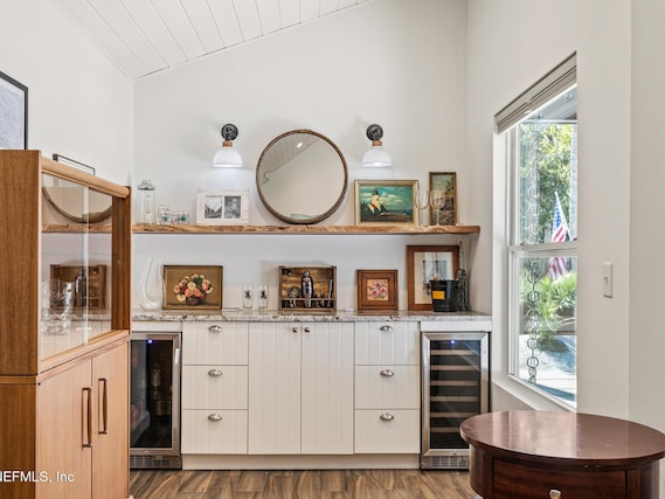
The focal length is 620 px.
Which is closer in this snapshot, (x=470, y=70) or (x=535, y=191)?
(x=535, y=191)

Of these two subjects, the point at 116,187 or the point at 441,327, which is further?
the point at 441,327

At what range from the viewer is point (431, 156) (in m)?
4.14

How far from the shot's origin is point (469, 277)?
4.07 meters

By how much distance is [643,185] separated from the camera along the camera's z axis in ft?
6.00

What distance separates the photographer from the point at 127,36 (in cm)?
340

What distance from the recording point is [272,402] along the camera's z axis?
359cm

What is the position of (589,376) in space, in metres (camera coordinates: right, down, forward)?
(0.96, 0.47, 2.34)

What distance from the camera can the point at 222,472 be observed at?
141 inches

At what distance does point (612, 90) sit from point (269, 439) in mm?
2549

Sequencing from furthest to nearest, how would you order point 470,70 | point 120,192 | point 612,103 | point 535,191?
point 470,70
point 535,191
point 120,192
point 612,103

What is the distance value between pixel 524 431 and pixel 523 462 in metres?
0.17

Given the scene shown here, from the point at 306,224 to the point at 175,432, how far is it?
1490mm

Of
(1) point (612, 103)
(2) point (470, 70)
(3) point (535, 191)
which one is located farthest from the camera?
(2) point (470, 70)

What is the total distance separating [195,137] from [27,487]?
2763mm

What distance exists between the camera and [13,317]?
5.69ft

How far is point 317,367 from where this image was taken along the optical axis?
3608 mm

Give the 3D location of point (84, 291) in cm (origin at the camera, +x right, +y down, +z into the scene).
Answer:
(-90, 15, 224)

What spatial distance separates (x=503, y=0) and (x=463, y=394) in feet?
7.24

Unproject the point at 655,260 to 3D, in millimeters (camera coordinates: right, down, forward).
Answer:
(897, 29, 1751)

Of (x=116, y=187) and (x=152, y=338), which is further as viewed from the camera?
(x=152, y=338)

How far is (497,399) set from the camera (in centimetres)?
351

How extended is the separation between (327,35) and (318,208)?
3.79ft
